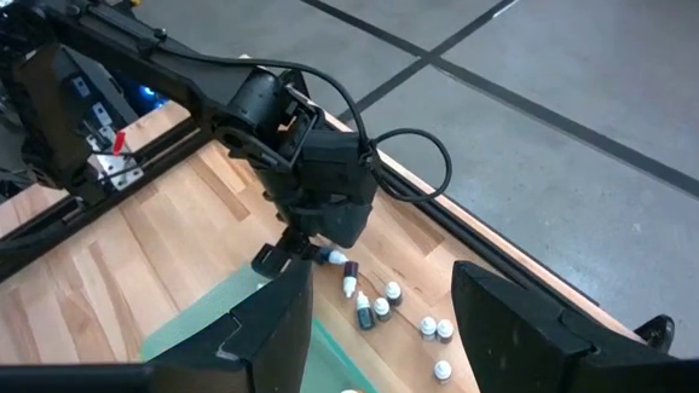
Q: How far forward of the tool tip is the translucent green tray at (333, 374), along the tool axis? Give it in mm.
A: approximately 278 mm
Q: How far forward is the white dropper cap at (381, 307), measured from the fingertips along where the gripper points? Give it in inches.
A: approximately 11.9 in
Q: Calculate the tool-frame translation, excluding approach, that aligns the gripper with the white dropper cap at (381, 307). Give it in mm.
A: right: 23 mm, down: 212 mm
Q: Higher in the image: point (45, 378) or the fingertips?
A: the fingertips
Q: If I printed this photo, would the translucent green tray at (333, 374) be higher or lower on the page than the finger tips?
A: lower
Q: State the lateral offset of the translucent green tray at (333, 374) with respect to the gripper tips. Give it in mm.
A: left: 35 mm
